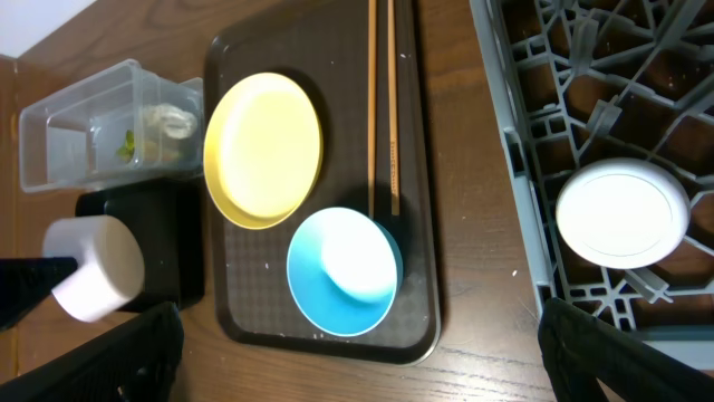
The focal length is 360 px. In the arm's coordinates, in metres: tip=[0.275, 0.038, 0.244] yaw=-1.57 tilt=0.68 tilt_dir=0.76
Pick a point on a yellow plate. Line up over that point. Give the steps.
Yellow plate: at (263, 137)
Spot straight below the gripper: (496, 252)
Offset right in the image ≈ -0.267 m
Offset up in the image ≈ 0.126 m
Image right, in the arm's axes = (cos(yaw), sin(yaw)) = (cos(-1.57), sin(-1.57)) = (0.001, -1.000)
Image up, in the arm's axes = (-sin(yaw), cos(yaw)) = (1.000, 0.001)
Move = offset right · image right + offset up · image up = -0.267 · (0.001, -1.000) + 0.126 · (1.000, 0.001) = (0.126, 0.267) m
Target = tip + move = (0.275, 0.038) + (0.126, 0.267) = (0.401, 0.305) m
Distance to move = √(0.126² + 0.267²) = 0.295 m
Lined up before moving (within 0.02 m)? 0.295 ≥ 0.02, so no
